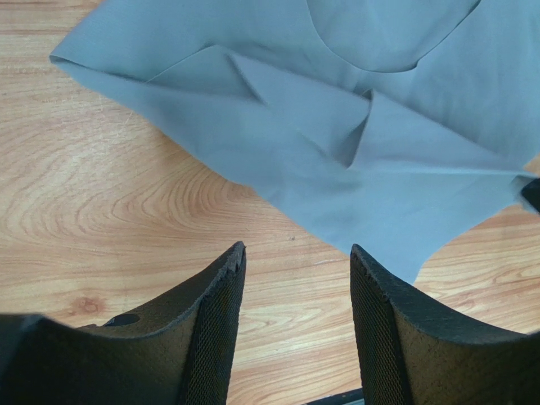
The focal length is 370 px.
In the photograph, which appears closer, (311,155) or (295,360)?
(311,155)

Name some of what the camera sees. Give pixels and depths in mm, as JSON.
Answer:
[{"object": "grey cloth", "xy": [339, 126], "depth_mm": 187}]

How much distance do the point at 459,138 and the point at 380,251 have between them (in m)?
0.083

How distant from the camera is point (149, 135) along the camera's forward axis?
0.173 metres

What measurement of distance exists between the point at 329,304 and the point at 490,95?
163mm

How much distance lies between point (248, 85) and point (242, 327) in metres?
0.142

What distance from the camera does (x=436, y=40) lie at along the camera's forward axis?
18.9cm

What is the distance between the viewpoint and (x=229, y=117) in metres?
0.174

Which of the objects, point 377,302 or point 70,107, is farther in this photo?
point 70,107

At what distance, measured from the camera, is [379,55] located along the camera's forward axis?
0.185 meters

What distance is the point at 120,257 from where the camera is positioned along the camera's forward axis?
0.191 m

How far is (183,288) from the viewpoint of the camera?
0.100m

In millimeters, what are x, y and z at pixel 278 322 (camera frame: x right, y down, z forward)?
(6, 76, 231)

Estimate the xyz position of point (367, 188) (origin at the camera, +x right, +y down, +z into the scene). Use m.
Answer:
(0.056, -0.008, 0.208)

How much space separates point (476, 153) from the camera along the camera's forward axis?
0.197 m

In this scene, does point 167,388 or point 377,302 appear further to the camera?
point 377,302

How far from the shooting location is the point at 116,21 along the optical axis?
0.154 meters

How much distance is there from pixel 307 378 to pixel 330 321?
0.049 metres
